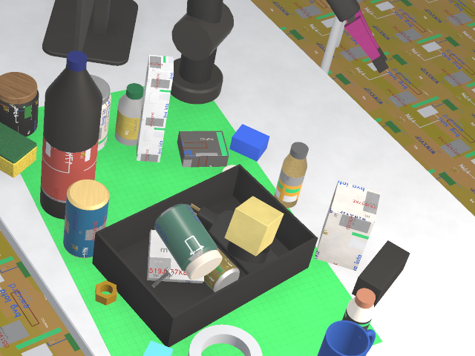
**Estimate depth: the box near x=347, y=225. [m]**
Roughly 1.70 metres from the viewpoint.

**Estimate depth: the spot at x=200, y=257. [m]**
Maybe 1.59 metres.

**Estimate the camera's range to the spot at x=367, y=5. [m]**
That's 3.87 metres.

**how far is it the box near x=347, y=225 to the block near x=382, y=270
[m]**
They're about 0.10 metres apart.

